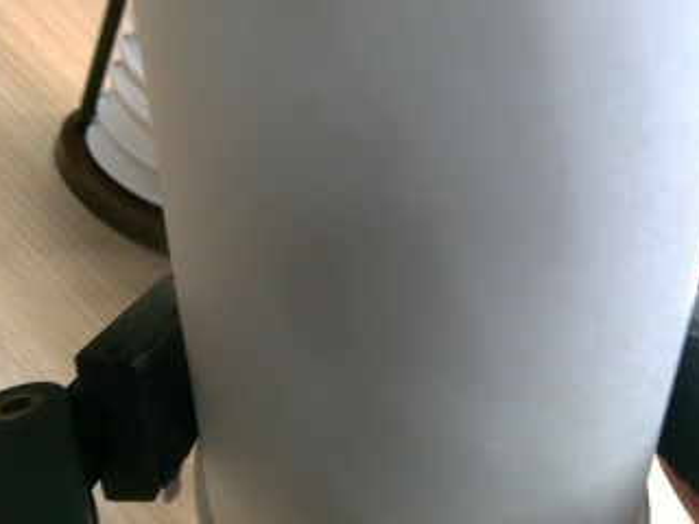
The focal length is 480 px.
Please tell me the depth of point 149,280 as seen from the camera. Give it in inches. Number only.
7.8
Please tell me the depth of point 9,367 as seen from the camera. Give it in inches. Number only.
5.5
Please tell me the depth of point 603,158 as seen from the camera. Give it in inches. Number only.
1.7
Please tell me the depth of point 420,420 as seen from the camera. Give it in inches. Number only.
2.1
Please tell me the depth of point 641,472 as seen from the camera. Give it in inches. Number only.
2.5
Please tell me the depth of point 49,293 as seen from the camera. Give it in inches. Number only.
6.5
